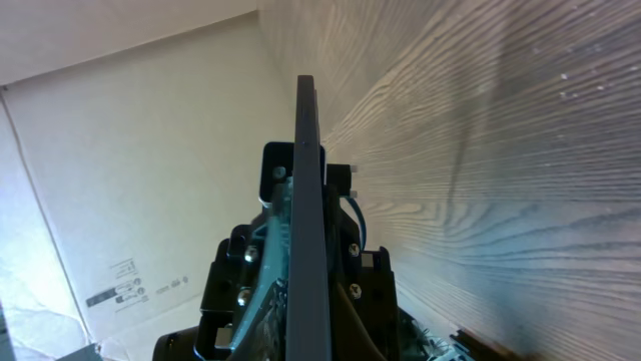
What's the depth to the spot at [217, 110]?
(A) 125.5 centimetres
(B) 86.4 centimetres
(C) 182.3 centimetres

(B) 86.4 centimetres

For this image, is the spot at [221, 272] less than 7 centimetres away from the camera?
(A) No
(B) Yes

(A) No

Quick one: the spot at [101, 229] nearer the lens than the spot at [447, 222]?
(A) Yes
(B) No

(B) No

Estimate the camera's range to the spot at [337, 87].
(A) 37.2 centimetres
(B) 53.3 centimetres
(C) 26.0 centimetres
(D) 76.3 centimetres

(B) 53.3 centimetres

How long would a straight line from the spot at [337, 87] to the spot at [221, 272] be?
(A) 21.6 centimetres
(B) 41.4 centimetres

(B) 41.4 centimetres

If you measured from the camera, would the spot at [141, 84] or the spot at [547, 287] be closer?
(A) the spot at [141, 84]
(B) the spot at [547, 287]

(B) the spot at [547, 287]

